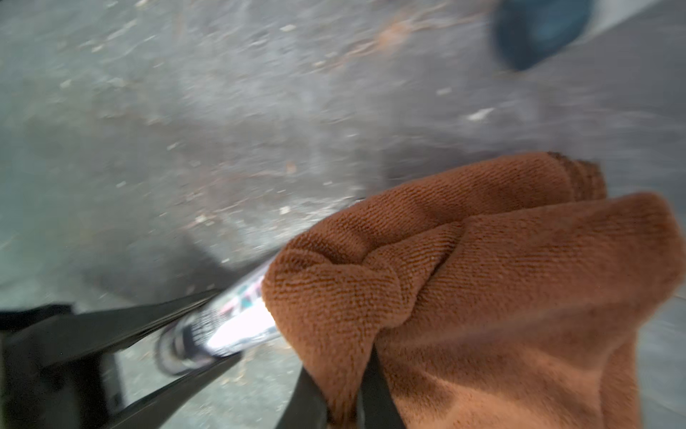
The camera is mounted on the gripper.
Does point (348, 251) appear closer to the camera than point (343, 178) in this picture? Answer yes or no.
Answer: yes
Does point (327, 391) appear closer to the camera than point (146, 205) in this picture? Answer yes or no.
Answer: yes
Does point (267, 215) appear closer to the camera than point (83, 280) in this picture? Answer yes or no.
Answer: yes
Can you tell how far point (321, 141) is from the camera (centimeters)?
Answer: 13.5 cm
what's the real distance point (83, 280) to point (146, 205)
I need it in centimeters.
Answer: 11.0 cm
Point (321, 141) is how far from point (267, 215) (centimeters)?
Answer: 5.6 cm
